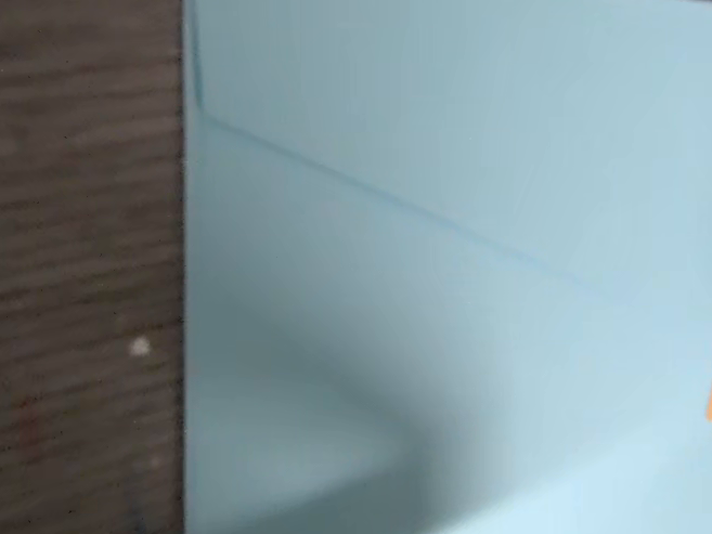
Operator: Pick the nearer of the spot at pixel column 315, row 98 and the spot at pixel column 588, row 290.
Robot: spot at pixel column 315, row 98
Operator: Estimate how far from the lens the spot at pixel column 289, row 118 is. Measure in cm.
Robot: 8.1
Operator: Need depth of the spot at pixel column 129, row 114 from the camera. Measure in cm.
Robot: 7.4
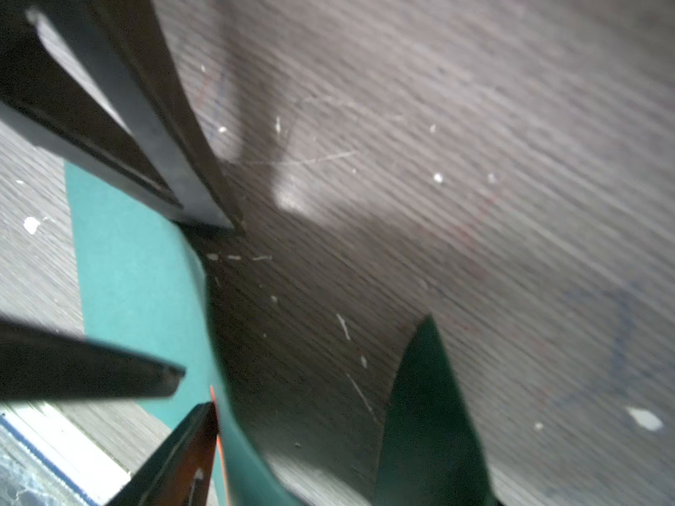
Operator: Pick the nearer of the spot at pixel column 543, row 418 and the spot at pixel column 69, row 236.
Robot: spot at pixel column 543, row 418
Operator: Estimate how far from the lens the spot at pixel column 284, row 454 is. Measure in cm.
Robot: 12.1
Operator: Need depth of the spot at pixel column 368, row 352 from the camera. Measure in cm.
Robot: 9.4
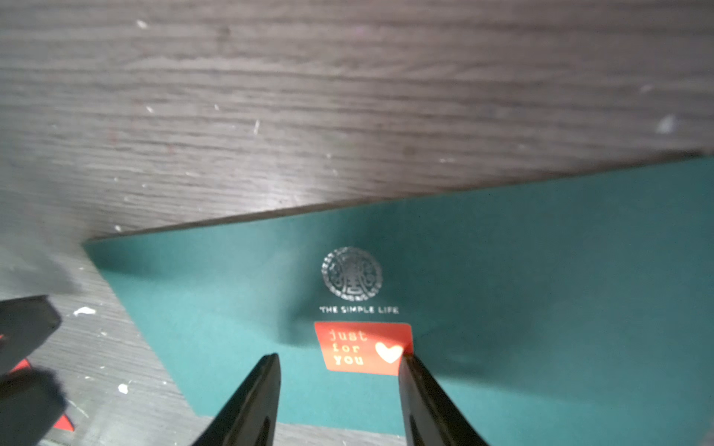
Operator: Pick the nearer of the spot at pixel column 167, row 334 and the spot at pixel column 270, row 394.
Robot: spot at pixel column 270, row 394
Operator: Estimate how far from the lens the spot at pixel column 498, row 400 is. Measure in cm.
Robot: 9.6
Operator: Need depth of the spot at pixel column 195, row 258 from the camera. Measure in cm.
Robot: 9.5
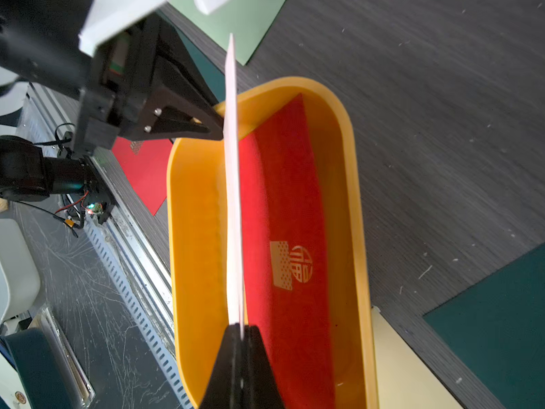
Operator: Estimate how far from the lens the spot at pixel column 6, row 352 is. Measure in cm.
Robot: 41.6
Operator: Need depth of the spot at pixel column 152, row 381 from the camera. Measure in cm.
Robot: 39.5
